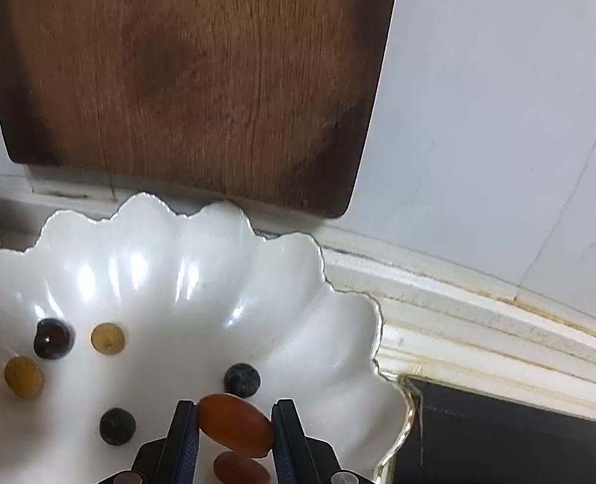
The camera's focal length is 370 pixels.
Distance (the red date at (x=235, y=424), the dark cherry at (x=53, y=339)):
16.9 cm
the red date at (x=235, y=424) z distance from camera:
10.2 cm
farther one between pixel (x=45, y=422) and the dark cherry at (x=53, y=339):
The dark cherry at (x=53, y=339)
